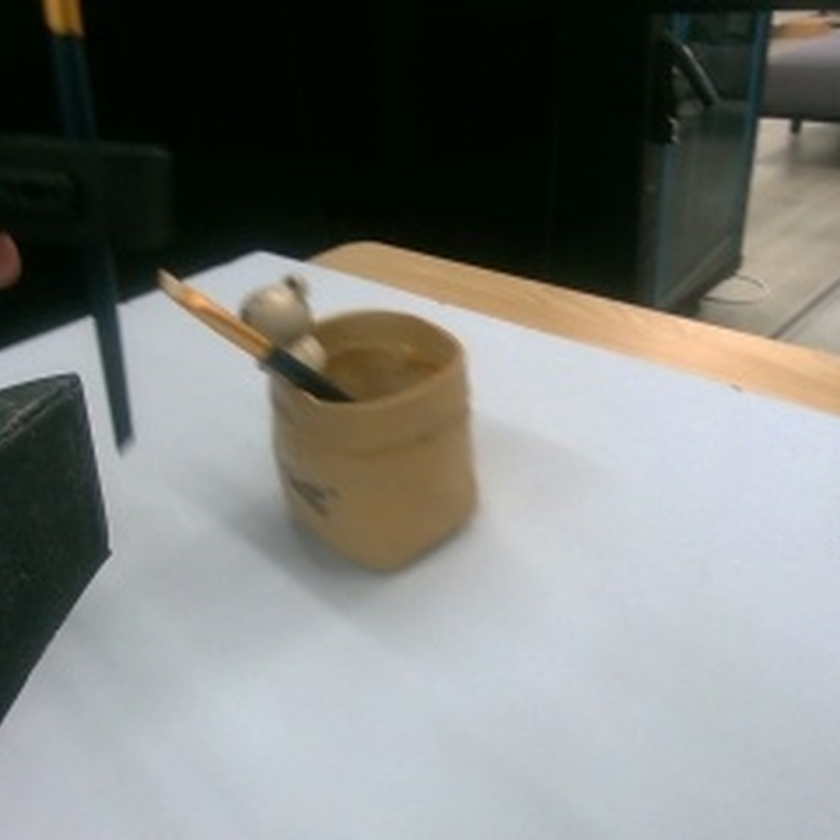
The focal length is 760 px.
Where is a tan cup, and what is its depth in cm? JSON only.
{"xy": [376, 456], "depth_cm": 26.2}
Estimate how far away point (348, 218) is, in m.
1.473
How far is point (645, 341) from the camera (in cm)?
48.2
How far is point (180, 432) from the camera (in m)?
0.397
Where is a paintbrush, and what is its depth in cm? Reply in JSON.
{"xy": [197, 306], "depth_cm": 23.2}
